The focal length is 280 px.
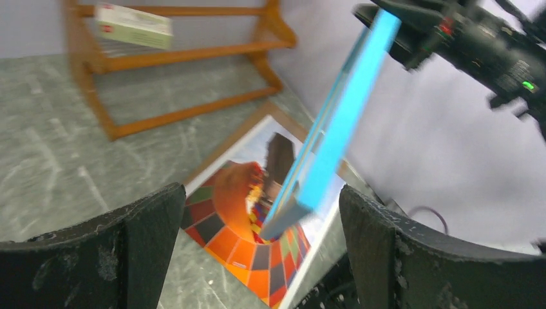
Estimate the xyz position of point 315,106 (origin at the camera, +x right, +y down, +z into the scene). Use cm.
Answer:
(13.9, -16.1, 90.2)

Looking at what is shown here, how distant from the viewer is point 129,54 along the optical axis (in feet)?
1.567

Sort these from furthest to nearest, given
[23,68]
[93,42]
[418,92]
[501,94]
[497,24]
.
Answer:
[418,92], [23,68], [93,42], [501,94], [497,24]

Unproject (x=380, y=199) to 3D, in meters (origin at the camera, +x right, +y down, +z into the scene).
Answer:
(0.326, 0.130, 0.836)

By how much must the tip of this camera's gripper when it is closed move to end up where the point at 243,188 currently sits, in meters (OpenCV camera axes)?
(-0.057, 0.054, 0.463)

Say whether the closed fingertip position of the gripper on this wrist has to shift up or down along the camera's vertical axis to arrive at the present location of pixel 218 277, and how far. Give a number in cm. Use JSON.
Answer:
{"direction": "down", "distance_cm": 20.0}

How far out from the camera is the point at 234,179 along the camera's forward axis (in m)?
0.614

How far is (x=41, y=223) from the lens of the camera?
16.58 inches

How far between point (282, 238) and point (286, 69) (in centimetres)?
57.6

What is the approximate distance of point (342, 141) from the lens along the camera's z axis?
22.3cm

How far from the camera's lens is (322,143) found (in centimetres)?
22.5

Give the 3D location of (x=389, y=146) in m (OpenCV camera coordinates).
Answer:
(0.330, -0.028, 0.779)

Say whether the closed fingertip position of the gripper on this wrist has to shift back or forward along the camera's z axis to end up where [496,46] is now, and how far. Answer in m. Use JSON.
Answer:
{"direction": "forward", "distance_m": 0.130}

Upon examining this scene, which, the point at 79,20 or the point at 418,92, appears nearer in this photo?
the point at 79,20

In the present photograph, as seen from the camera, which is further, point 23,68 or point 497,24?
point 23,68

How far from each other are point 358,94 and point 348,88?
0.011 m

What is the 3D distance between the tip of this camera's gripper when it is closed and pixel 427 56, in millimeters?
265

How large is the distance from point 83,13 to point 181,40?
0.977ft

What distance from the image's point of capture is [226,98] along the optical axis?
2.353 feet

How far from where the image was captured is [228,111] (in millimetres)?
720

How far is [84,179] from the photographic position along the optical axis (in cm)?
48.1

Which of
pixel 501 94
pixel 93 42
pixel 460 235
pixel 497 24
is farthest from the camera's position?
pixel 460 235

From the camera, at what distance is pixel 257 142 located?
700 millimetres

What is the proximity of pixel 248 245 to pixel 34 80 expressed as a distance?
52.4 centimetres

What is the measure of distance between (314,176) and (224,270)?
0.375 meters

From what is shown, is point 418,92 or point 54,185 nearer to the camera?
point 54,185

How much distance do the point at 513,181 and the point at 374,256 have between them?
716 mm
